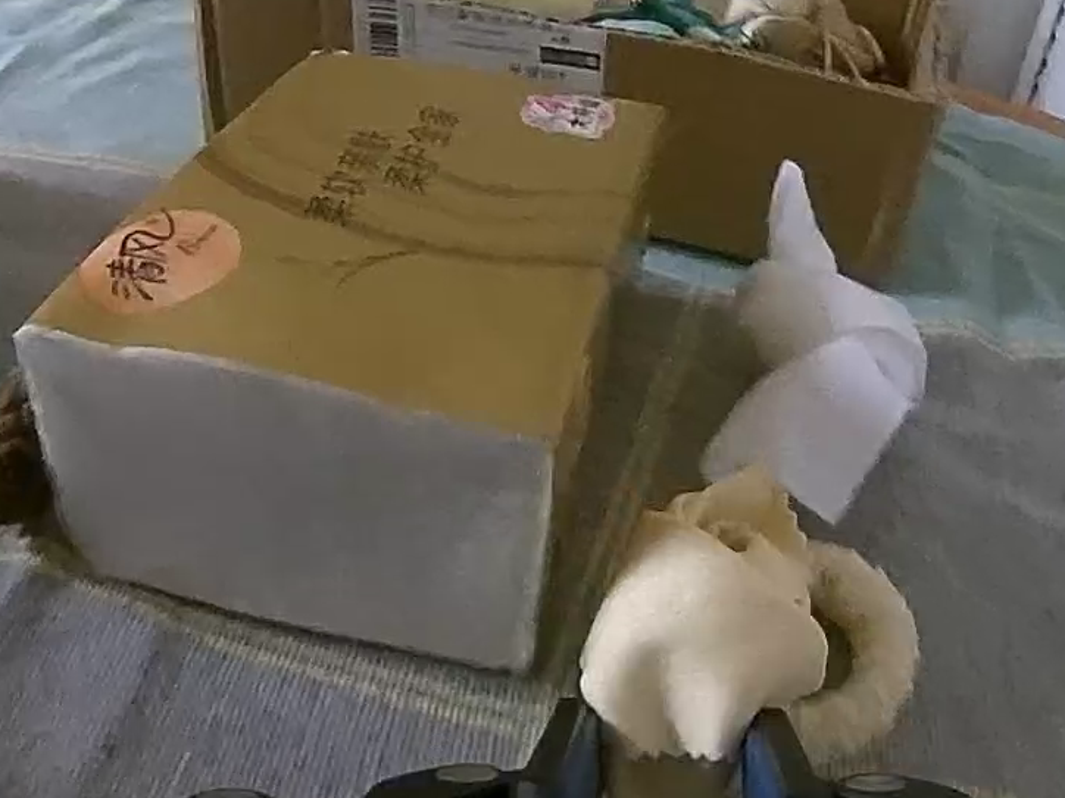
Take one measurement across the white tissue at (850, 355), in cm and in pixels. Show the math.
Actual size ≈ 4.4 cm
Edge pixels: (740, 320), (924, 380)
Size in pixels = √((924 - 740)² + (380 - 320)²) = 194 px
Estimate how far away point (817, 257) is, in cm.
25.7
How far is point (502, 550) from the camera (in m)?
0.17
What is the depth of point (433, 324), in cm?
17.4
